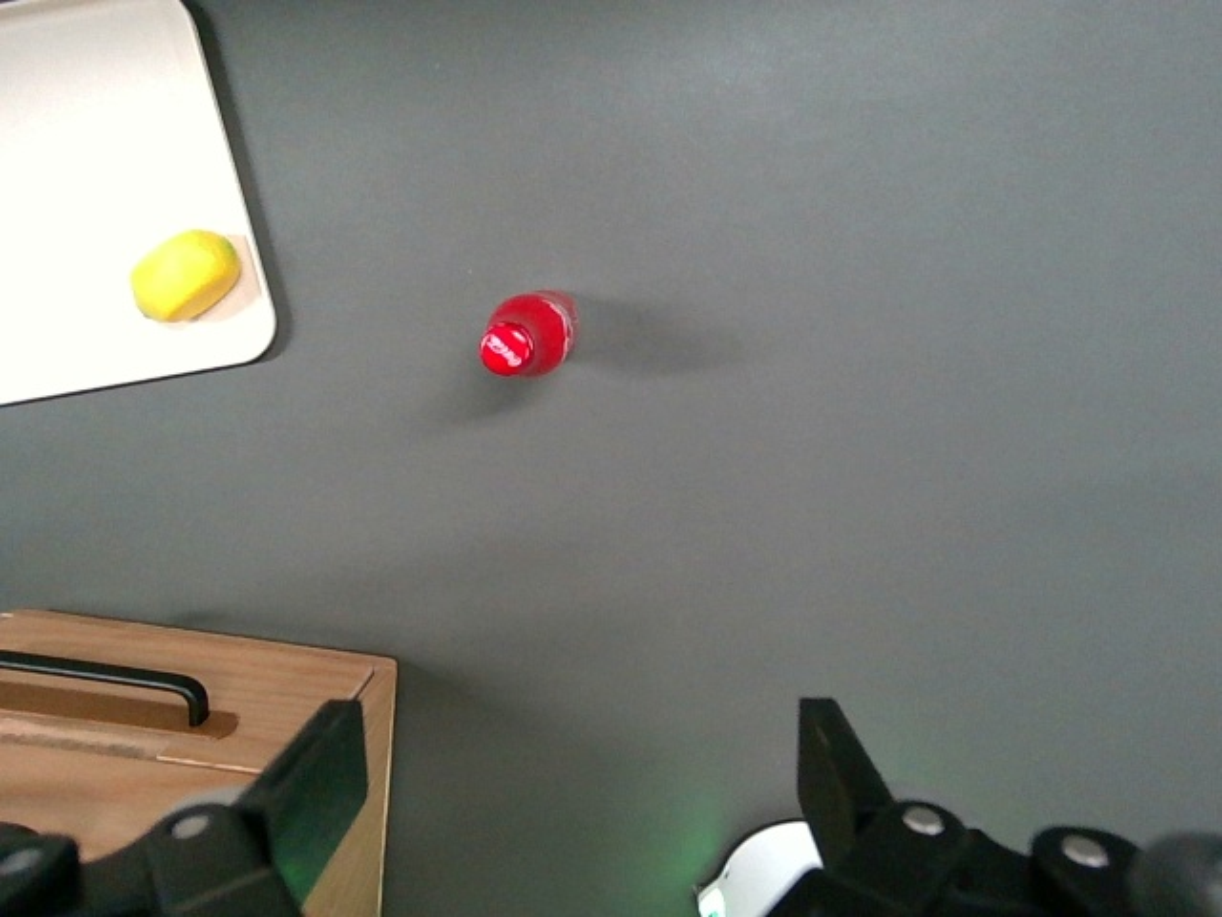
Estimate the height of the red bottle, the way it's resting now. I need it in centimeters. 14.9 centimetres.
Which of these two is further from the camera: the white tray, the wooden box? The white tray.
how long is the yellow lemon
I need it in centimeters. 7.3 centimetres.
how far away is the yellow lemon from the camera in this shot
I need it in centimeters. 50.5 centimetres.
